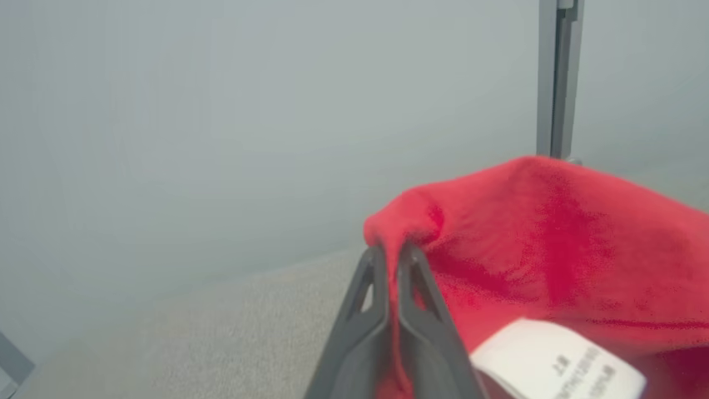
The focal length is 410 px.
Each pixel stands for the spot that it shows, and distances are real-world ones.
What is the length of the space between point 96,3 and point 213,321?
0.398 meters

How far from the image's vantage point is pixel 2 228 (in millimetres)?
604

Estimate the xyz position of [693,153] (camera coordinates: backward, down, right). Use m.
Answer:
(-0.724, -0.093, 0.663)

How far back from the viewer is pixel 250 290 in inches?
15.18

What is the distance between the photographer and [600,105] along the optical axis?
2.158 feet

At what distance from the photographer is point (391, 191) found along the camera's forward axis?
0.668 m

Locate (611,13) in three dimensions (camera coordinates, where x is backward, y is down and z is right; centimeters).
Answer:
(-59.0, -28.4, 38.9)

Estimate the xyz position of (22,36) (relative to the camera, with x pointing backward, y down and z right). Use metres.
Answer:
(-0.508, -0.186, -0.379)

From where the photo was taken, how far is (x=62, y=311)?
0.680 metres

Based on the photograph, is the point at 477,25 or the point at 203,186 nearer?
the point at 477,25

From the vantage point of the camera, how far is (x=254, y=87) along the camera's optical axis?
0.572 meters

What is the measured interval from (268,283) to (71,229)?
15.73 inches

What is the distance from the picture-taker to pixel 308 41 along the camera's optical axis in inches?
21.87

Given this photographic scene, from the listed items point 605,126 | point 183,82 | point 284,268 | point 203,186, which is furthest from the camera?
point 605,126

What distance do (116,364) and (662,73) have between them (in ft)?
2.792

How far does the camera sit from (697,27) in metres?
0.609

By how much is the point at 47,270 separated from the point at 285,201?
36.5 centimetres

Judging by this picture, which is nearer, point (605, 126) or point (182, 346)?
point (182, 346)

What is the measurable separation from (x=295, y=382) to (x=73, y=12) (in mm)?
496

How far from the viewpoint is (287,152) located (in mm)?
617

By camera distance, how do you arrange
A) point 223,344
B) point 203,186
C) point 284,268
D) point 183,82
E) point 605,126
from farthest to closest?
point 605,126 → point 203,186 → point 183,82 → point 284,268 → point 223,344

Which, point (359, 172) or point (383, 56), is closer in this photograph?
point (383, 56)

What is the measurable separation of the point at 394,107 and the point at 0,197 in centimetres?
55.0
